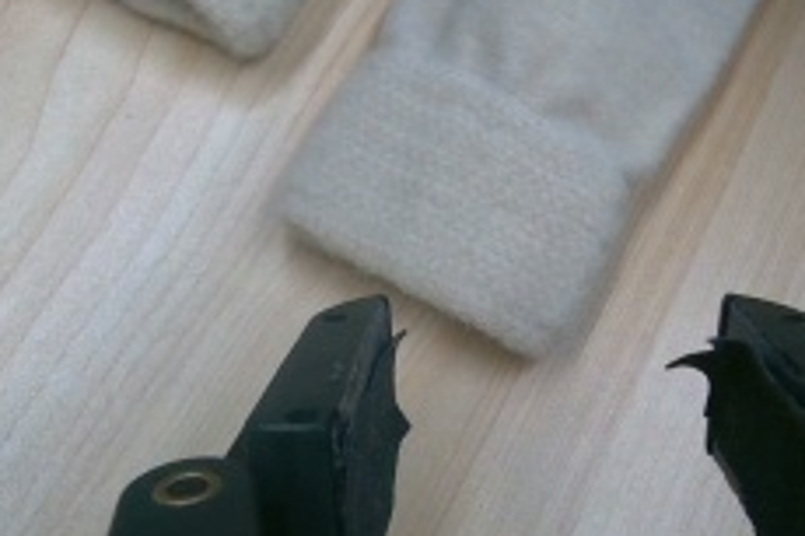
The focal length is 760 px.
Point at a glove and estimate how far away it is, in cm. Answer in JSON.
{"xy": [512, 110], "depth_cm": 17.9}
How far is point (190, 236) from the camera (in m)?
0.175
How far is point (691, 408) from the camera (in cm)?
19.1
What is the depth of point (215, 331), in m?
0.170
